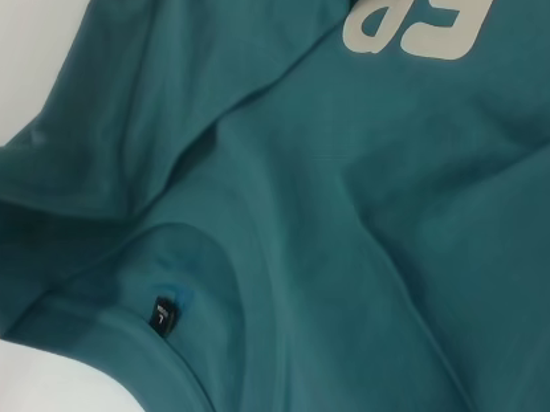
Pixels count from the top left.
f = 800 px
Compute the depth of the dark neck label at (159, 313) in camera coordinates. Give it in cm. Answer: I'd estimate 36.8 cm.
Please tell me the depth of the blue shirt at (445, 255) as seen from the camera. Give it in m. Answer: Looks like 0.268 m.
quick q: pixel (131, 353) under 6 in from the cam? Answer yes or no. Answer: No.
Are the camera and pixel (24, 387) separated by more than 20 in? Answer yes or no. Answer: No.
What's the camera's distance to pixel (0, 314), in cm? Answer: The depth is 40.1 cm.
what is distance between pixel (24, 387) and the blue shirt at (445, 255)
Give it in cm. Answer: Looks like 26.2 cm.
